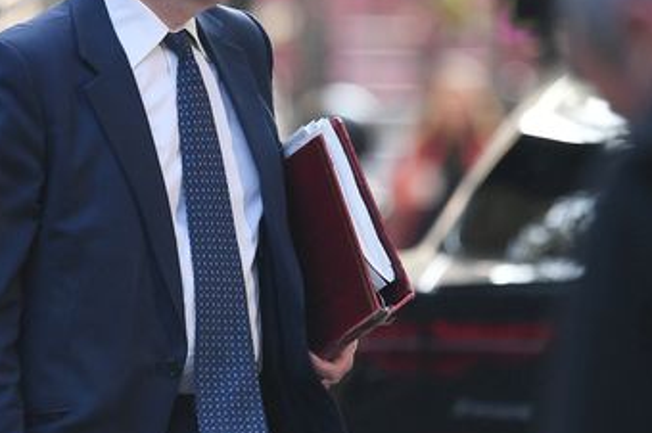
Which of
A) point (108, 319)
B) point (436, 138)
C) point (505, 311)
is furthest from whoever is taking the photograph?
point (436, 138)

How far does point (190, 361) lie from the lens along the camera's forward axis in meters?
8.15

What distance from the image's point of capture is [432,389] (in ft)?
35.8

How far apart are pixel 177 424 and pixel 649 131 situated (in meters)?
3.64

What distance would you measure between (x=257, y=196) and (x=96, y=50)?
0.37 m

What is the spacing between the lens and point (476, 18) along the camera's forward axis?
69299 millimetres

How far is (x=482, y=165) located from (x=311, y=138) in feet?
11.2

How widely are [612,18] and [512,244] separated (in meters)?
6.64

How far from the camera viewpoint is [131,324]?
315 inches

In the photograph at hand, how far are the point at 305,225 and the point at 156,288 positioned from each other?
54 centimetres

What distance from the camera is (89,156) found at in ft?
26.6

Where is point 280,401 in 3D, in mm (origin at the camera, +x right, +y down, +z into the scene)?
(-63, 260, 8330)

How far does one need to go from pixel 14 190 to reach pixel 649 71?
3331 millimetres

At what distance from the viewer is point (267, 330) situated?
839 centimetres

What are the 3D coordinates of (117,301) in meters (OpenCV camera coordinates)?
(-0.28, 0.12, 8.01)

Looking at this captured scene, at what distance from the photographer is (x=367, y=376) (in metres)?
11.1

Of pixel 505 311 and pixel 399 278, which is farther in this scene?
pixel 505 311

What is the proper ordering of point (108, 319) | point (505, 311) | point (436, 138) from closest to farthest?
point (108, 319) → point (505, 311) → point (436, 138)

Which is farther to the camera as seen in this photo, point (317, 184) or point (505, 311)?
point (505, 311)

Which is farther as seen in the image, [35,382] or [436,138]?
[436,138]

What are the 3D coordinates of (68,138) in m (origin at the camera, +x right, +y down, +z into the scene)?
(-0.35, -0.11, 8.11)

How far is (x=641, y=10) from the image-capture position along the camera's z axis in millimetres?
4684

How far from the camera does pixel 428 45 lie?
73.6 m
